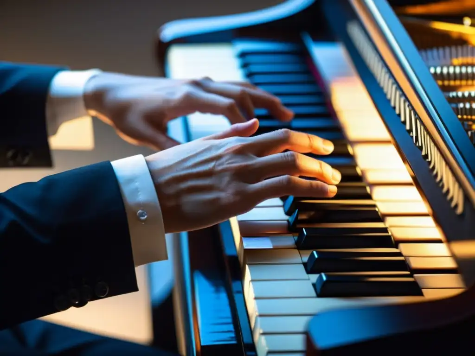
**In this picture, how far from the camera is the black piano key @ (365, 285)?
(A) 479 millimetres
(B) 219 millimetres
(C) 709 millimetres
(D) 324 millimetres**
(C) 709 millimetres

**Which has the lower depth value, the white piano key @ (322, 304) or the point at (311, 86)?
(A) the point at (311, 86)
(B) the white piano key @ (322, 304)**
(B) the white piano key @ (322, 304)

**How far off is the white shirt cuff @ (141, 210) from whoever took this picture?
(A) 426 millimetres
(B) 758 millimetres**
(B) 758 millimetres

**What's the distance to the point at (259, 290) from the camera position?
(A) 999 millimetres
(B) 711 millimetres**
(B) 711 millimetres

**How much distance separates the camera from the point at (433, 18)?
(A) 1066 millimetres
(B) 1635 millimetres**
(A) 1066 millimetres

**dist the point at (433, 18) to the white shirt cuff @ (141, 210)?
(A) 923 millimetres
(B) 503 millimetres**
(B) 503 millimetres

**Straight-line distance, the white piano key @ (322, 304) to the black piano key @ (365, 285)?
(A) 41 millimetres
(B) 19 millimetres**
(A) 41 millimetres

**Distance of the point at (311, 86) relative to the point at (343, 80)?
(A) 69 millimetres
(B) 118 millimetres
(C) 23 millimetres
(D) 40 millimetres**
(D) 40 millimetres

